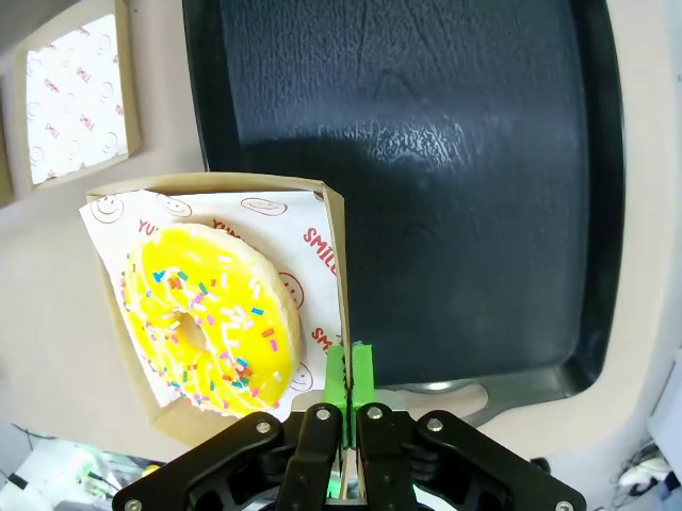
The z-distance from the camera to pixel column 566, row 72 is 0.21 meters.
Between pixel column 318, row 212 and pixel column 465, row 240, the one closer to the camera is pixel column 318, row 212.
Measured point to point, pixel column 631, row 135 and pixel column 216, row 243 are 0.30 meters apart.
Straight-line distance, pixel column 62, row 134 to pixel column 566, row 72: 0.41 meters.
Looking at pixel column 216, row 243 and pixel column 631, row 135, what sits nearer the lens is pixel column 216, row 243.
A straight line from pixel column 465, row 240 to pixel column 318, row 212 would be 0.16 meters long.
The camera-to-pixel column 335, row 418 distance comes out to 0.10 meters.
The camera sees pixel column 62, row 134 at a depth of 0.27 meters.
